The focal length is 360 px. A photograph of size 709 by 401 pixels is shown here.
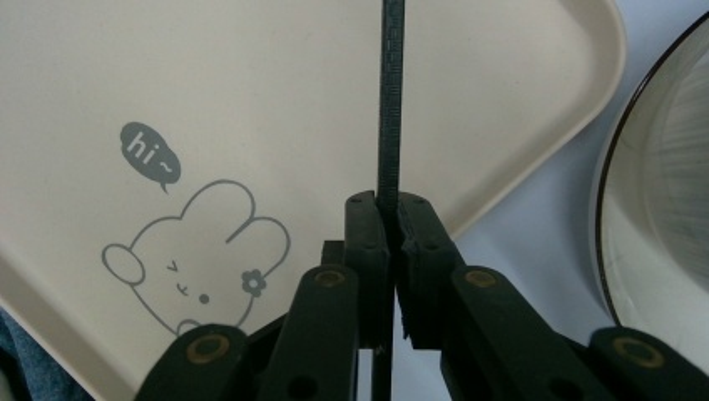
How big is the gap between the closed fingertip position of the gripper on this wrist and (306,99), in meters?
0.071

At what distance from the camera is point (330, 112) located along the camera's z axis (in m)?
0.154

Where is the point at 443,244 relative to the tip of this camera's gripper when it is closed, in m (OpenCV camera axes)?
(0.010, 0.003, -0.035)

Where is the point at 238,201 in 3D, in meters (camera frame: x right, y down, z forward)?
(-0.050, 0.001, 0.158)

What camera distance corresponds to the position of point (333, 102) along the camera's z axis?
154 mm

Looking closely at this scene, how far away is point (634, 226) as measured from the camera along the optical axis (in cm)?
13.7

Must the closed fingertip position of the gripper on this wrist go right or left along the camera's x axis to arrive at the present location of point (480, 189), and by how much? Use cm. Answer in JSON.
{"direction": "right", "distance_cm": 4.5}

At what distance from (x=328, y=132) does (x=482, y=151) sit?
0.066 m

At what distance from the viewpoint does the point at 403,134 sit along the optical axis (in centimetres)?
15.4

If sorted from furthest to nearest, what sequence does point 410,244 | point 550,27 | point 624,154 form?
point 550,27 > point 624,154 > point 410,244

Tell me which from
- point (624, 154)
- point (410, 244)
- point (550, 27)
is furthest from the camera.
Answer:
point (550, 27)

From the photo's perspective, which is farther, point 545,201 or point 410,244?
point 545,201

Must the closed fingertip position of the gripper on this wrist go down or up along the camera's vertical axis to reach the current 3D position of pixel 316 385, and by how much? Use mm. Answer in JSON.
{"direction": "down", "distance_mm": 18}

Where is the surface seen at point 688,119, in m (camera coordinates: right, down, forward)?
(0.097, -0.023, 0.105)

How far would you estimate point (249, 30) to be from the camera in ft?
0.500

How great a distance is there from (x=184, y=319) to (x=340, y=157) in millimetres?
101

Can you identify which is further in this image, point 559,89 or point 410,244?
point 559,89

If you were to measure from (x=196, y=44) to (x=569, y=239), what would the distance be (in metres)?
0.182

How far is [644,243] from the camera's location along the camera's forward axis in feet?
0.487

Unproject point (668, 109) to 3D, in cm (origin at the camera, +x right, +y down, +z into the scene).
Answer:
(9.9, -2.9, 11.4)

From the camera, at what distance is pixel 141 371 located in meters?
0.165

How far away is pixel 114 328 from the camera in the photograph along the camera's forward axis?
0.537 ft

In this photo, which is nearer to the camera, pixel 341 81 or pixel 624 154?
pixel 624 154

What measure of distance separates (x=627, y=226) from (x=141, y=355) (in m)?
0.211

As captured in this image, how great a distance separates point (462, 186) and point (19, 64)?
19.7 centimetres

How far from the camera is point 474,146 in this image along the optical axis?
154 mm
